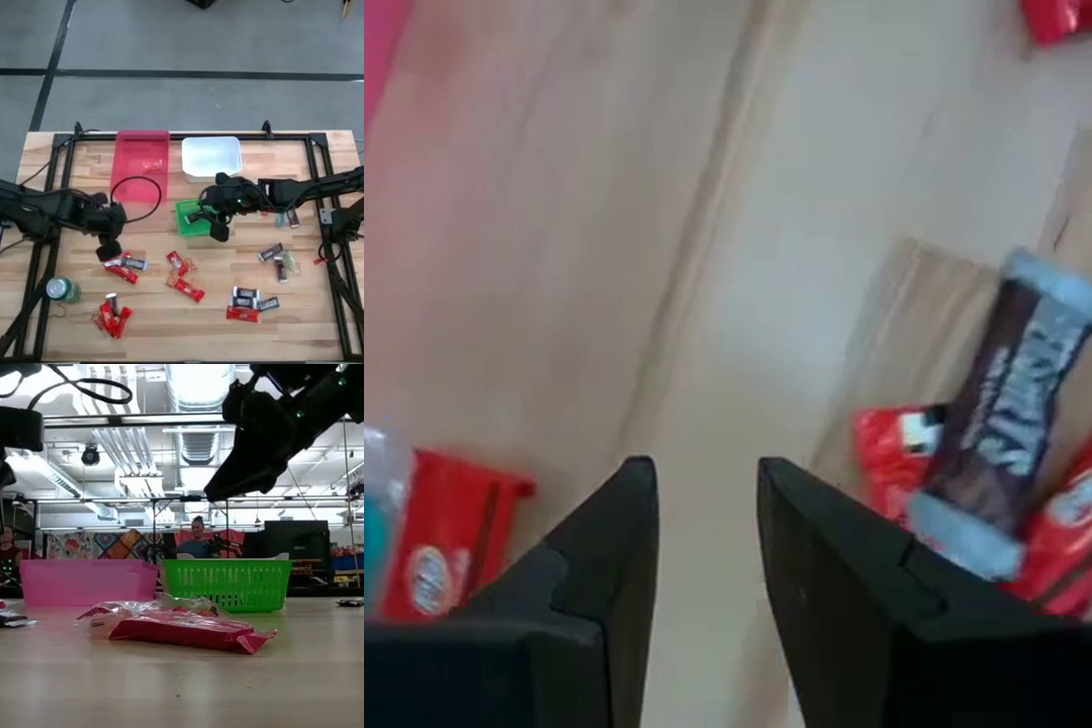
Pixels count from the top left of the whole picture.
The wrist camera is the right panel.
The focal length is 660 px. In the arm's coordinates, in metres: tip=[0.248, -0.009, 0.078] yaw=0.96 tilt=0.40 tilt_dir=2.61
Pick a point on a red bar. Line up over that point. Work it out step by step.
Red bar: pixel (445, 550)
Going straight down, the gripper lands at: (694, 447)
Gap right in the picture ≈ -0.073 m
Gap up in the picture ≈ -0.029 m
Picture right, in the arm's axes = (cos(yaw), sin(yaw)) = (cos(0.96), sin(0.96)) = (0.574, 0.819)
Picture up, in the arm's axes = (-sin(yaw), cos(yaw)) = (-0.819, 0.574)
Move = gap right * picture right + gap up * picture up = -0.073 * (0.574, 0.819) + (-0.029) * (-0.819, 0.574) = (-0.018, -0.076) m
New position = tip + move = (0.248, -0.009) + (-0.018, -0.076) = (0.230, -0.085) m
Distance to move = sqrt((-0.018)^2 + (-0.076)^2) = 0.078 m
Lined up to begin with (within 0.02 m)? 0.078 >= 0.02, so no
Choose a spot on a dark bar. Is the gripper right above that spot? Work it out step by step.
Dark bar: pixel (1018, 396)
Going straight down, the gripper lands at: (694, 447)
Gap right in the picture ≈ 0.090 m
Gap up in the picture ≈ 0.015 m
Picture right, in the arm's axes = (cos(yaw), sin(yaw)) = (cos(0.96), sin(0.96)) = (0.574, 0.819)
Picture up, in the arm's axes = (-sin(yaw), cos(yaw)) = (-0.819, 0.574)
Move = gap right * picture right + gap up * picture up = 0.090 * (0.574, 0.819) + 0.015 * (-0.819, 0.574) = (0.039, 0.082) m
New position = tip + move = (0.248, -0.009) + (0.039, 0.082) = (0.287, 0.073) m
Distance to move = sqrt(0.039^2 + 0.082^2) = 0.091 m
Lined up (within 0.02 m)? 0.091 >= 0.02, so no
